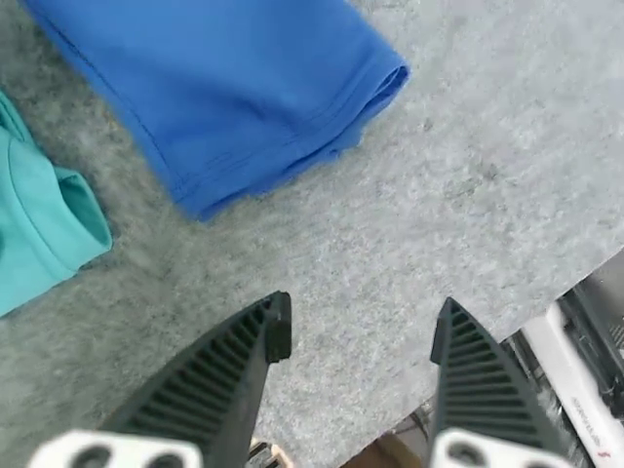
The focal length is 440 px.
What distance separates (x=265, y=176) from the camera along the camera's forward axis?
22.0 centimetres

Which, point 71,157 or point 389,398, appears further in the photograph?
point 389,398

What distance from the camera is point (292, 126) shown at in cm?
22.7

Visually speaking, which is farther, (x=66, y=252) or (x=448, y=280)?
(x=448, y=280)

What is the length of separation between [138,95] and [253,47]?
62mm

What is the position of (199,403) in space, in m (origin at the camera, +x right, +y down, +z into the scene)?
(-0.025, 0.034, 0.089)

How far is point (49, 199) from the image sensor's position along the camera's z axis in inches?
7.83

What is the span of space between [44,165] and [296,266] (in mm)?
135

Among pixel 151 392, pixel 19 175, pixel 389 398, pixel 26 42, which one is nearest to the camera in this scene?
pixel 151 392

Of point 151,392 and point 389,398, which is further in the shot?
point 389,398

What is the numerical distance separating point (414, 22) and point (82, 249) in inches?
9.12

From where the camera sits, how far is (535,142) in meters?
0.295

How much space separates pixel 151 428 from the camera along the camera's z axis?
0.261 ft

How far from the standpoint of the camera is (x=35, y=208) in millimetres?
199

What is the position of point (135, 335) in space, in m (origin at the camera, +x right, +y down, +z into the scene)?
(-0.099, 0.054, 0.235)

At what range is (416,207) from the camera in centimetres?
27.5

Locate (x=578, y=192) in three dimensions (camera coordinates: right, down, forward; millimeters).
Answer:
(176, -29, 302)

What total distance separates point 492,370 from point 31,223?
0.651ft

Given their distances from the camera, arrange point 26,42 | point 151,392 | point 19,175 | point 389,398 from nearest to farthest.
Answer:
1. point 151,392
2. point 19,175
3. point 26,42
4. point 389,398

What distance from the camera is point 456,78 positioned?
0.928 feet

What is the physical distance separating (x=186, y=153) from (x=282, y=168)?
0.156ft

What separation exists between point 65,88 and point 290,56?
0.118 metres

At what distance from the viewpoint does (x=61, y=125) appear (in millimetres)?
229
